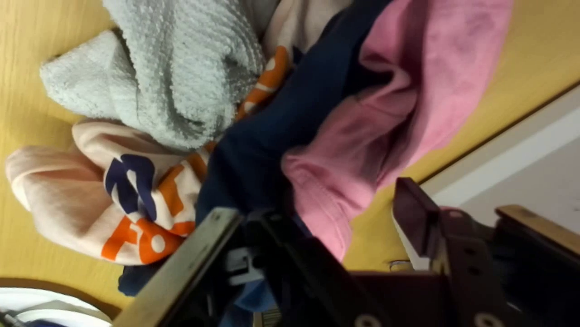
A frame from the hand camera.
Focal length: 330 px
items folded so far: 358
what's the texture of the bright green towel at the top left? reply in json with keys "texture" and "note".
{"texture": "bumpy, like terry cloth", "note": "the towel is pale grey, not bright green"}
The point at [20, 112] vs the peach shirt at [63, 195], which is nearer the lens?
peach shirt at [63, 195]
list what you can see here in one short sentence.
there's a pale grey towel, a peach garment with printing, some navy cloth, a pink cloth, part of a white round thing, a white panel and a dark gripper, over a yellowish wood surface.
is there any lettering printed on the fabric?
yes, one of the cloth items has big letters printed on it.
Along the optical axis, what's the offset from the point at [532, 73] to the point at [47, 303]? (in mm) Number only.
118
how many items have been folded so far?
358 items
